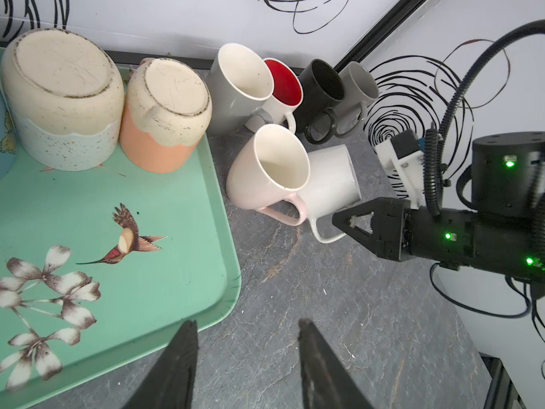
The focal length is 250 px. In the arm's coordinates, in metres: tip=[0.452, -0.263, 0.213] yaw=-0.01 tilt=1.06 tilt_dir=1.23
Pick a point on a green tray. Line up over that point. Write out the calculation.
Green tray: at (163, 301)
Going straight down, the gripper lands at: (145, 331)
Gap right in the picture ≈ 0.013 m
Gap up in the picture ≈ 0.026 m
Picture right, in the arm's axes = (cos(yaw), sin(yaw)) = (cos(-0.01), sin(-0.01)) = (1.000, -0.010)
Picture up, in the arm's axes = (-sin(yaw), cos(yaw)) = (0.010, 1.000)
Move = gap right × picture right + gap up × picture up = 0.013 × (1.000, -0.010) + 0.026 × (0.010, 1.000) = (0.013, 0.026) m
Goal = tip + move = (0.452, -0.263) + (0.013, 0.026) = (0.465, -0.237) m
Length of the move = √(0.013² + 0.026²) = 0.029 m
Lined up already (within 0.02 m)? 0.029 ≥ 0.02, so no
